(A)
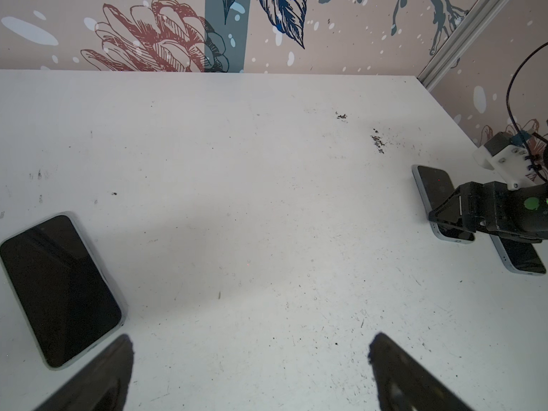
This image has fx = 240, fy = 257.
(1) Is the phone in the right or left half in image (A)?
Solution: left
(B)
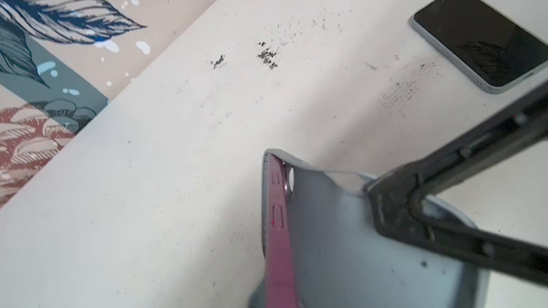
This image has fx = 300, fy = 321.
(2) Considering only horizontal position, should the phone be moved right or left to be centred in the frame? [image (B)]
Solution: left
